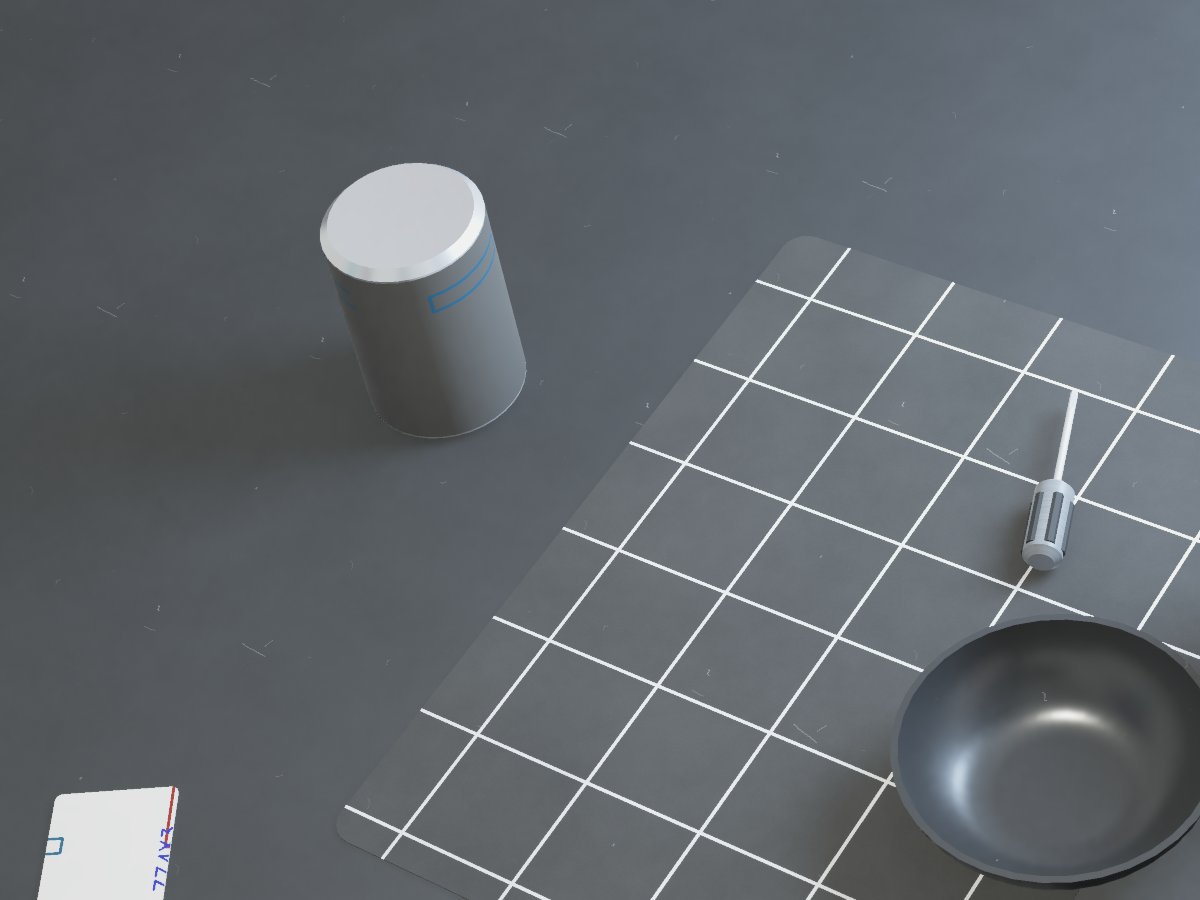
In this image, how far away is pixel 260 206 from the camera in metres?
1.571

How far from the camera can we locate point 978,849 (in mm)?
1239

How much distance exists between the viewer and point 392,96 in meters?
1.610

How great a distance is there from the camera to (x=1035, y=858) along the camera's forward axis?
1239 mm

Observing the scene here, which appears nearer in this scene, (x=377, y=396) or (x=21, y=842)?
(x=21, y=842)

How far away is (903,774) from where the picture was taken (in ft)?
4.076

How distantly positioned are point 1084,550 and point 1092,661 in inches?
3.01

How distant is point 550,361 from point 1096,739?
0.336 meters

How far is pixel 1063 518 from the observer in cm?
133.7

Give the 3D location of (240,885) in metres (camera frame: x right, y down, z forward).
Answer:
(-0.147, 0.179, 1.298)

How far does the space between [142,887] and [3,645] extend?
158 mm

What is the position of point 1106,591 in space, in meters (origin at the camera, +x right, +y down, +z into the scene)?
(0.212, 0.059, 1.326)

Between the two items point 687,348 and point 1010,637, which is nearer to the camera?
point 1010,637

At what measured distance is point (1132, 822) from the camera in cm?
124.3

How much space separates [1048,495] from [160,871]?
0.404 metres

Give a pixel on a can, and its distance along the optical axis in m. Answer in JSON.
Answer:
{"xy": [424, 299], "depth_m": 1.375}

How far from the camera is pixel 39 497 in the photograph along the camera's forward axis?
4.799 feet

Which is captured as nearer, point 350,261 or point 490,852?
point 490,852
